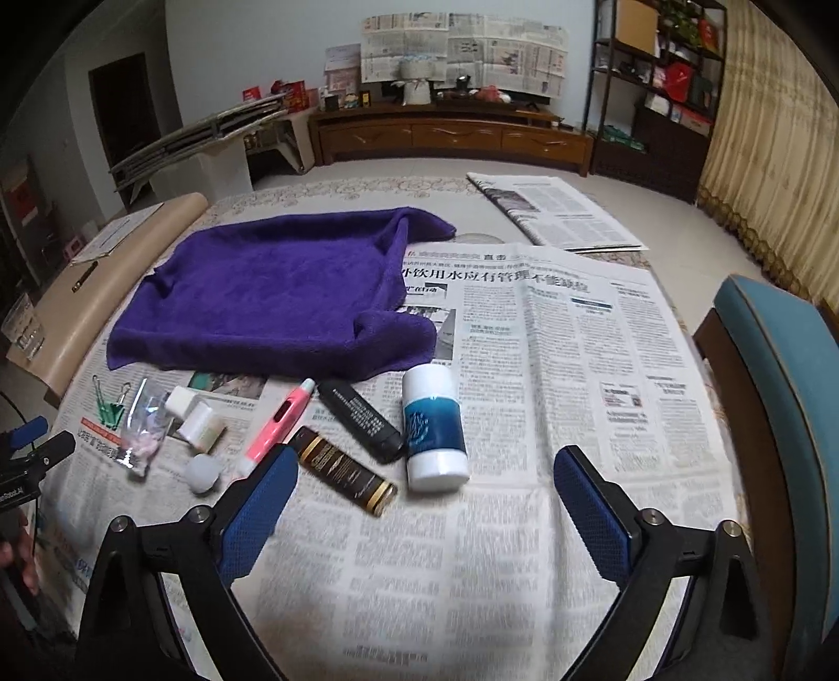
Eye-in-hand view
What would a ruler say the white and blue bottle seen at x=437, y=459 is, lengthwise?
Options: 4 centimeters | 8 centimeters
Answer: 8 centimeters
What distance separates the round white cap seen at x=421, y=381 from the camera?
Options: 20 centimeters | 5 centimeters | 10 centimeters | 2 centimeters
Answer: 20 centimeters
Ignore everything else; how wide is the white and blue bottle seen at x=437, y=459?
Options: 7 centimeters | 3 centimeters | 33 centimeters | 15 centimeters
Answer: 3 centimeters
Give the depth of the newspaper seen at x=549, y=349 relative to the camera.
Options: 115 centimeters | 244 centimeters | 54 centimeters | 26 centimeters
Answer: 26 centimeters
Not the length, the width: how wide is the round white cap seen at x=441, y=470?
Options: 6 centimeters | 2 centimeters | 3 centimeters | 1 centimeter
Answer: 3 centimeters
